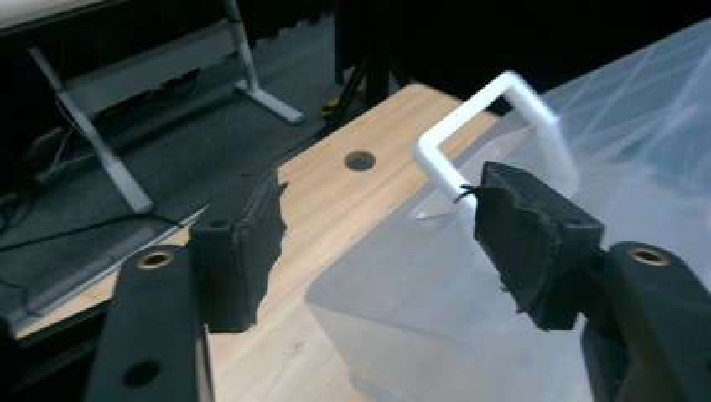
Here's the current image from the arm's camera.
**Question:** For pixel 56,248 and pixel 369,221, whose distance to the camera is larger?
Options: pixel 369,221 | pixel 56,248
**Answer:** pixel 56,248

**Question:** For pixel 106,15 and pixel 594,237, whose distance to the camera is larger?
Options: pixel 106,15 | pixel 594,237
**Answer:** pixel 106,15

**Question:** For pixel 264,379 and pixel 213,19, whose distance to the camera is larger?
Options: pixel 213,19 | pixel 264,379
**Answer:** pixel 213,19

**Question:** How far does pixel 245,82 lie from the point of view of this shot?
Options: 129.3 inches | 74.8 inches
**Answer:** 74.8 inches

